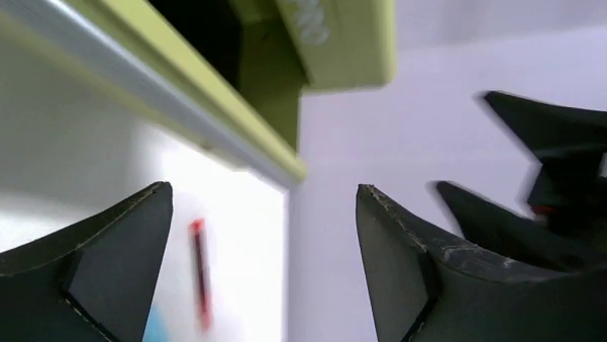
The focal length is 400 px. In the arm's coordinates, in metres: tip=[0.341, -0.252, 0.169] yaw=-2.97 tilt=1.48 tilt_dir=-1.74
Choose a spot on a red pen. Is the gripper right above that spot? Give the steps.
Red pen: pixel (200, 270)
Where the gripper would land: left of the picture
Error right in the picture ≈ 0.254 m
Error up in the picture ≈ -0.020 m
Picture right, in the arm's axes = (cos(yaw), sin(yaw)) = (cos(-2.97), sin(-2.97)) = (-0.985, -0.171)
Picture up, in the arm's axes = (-sin(yaw), cos(yaw)) = (0.171, -0.985)
Move = error right × picture right + error up × picture up = 0.254 × (-0.985, -0.171) + (-0.020) × (0.171, -0.985) = (-0.254, -0.024) m
New position = tip + move = (0.341, -0.252) + (-0.254, -0.024) = (0.087, -0.276) m
Length of the move = √((-0.254)² + (-0.024)²) = 0.255 m
Lined up (within 0.02 m)? 0.255 ≥ 0.02, so no
